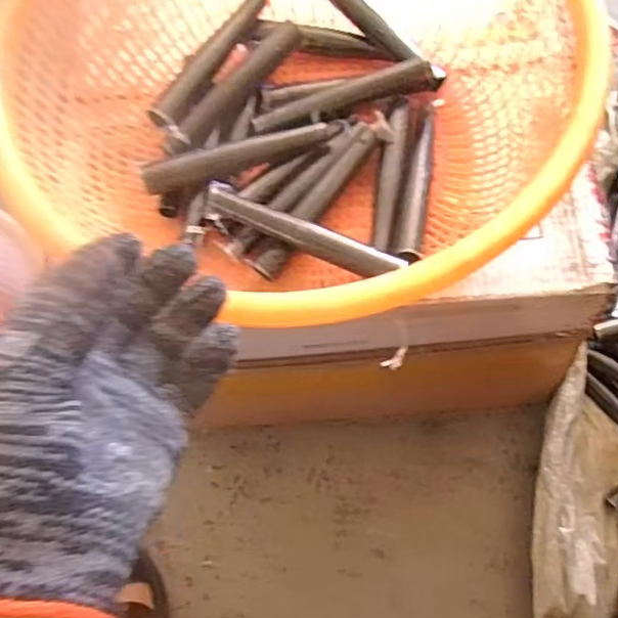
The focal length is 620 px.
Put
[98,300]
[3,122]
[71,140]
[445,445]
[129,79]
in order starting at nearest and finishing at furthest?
[98,300]
[3,122]
[71,140]
[129,79]
[445,445]

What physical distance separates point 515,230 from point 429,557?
44.6cm

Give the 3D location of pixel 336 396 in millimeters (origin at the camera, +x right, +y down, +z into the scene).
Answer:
(36, 108, 738)

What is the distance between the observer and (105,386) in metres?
0.264

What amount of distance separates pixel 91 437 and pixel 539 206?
264 mm

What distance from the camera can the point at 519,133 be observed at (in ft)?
1.612

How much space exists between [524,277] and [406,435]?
1.017ft

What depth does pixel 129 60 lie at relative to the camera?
560 millimetres

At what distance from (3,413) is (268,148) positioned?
1.118 ft

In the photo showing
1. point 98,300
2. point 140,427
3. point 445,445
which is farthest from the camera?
point 445,445

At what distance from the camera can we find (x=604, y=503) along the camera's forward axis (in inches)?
25.28

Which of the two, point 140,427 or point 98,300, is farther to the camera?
point 140,427

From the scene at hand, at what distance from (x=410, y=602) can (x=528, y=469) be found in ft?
0.659

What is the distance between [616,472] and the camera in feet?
2.164

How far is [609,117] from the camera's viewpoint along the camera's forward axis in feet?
2.491

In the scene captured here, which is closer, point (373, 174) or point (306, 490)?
point (373, 174)

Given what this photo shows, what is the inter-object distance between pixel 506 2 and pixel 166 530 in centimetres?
63.3

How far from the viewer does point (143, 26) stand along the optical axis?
563mm

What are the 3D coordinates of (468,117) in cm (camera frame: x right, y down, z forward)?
(13.9, -16.0, 53.7)

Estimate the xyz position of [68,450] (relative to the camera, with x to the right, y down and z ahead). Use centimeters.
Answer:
(-7.7, 4.8, 21.4)

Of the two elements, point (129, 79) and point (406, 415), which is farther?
point (406, 415)

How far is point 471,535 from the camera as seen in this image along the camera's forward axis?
0.660 metres

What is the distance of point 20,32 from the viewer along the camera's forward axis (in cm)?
48.5
